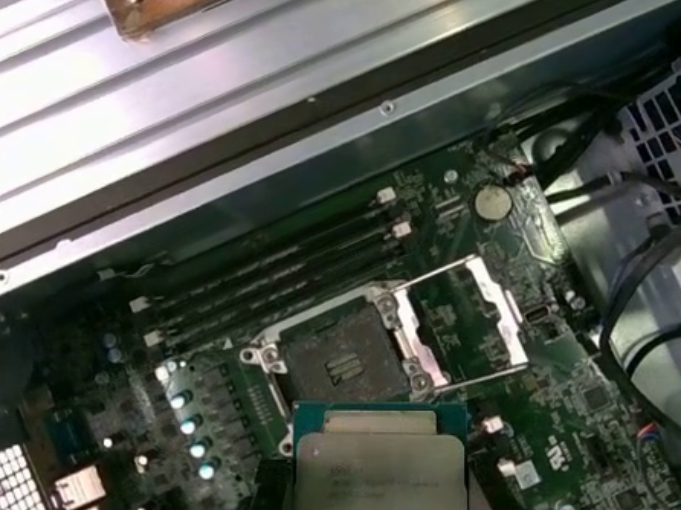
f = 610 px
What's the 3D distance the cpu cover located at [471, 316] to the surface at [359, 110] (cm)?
That's roughly 18 cm.
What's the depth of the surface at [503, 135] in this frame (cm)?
Estimated at 35 cm.
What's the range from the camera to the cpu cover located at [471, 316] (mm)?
341 mm or so.
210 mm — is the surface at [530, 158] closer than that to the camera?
no
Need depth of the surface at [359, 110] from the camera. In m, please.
It's roughly 0.20 m from the lens.
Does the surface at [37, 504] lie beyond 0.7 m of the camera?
no
